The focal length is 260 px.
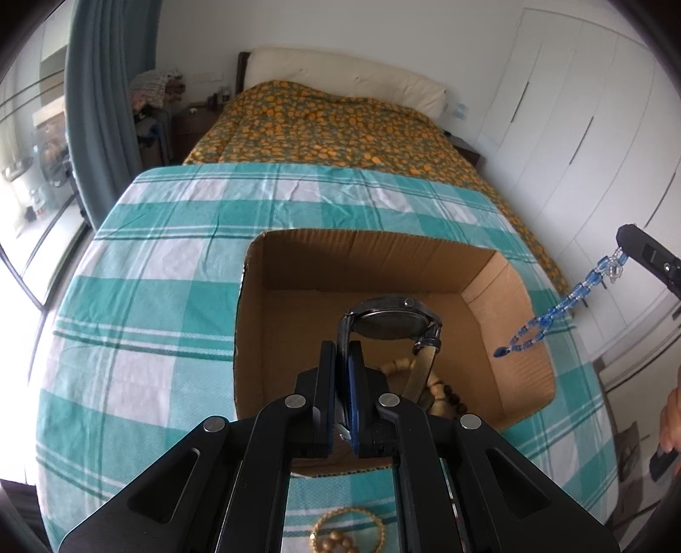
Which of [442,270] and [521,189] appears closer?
[442,270]

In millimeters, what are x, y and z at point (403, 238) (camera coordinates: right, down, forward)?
(66, -44, 256)

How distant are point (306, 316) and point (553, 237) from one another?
2144 mm

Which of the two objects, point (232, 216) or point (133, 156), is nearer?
point (232, 216)

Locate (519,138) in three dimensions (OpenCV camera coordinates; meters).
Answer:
(1.636, -1.291, 1.695)

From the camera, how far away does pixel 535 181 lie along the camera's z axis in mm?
1619

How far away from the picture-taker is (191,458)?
0.051 metres

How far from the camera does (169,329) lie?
24.1 cm

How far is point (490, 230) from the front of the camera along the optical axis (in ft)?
1.644

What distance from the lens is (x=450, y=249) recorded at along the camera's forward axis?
0.278m

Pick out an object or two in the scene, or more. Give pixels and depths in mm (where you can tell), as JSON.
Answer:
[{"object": "open cardboard box", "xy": [298, 251], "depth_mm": 249}, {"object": "dark wristwatch", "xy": [390, 322], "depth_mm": 121}, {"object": "blue bracelet", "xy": [549, 317]}, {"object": "teal checked cloth", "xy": [162, 264], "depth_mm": 290}]

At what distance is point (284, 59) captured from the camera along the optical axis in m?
1.398

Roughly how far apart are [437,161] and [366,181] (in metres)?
1.253

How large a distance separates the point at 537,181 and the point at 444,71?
1.265 metres

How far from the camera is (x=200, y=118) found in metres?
1.575

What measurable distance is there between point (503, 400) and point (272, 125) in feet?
5.531

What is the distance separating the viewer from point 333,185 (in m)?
0.478

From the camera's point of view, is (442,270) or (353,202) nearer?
(442,270)
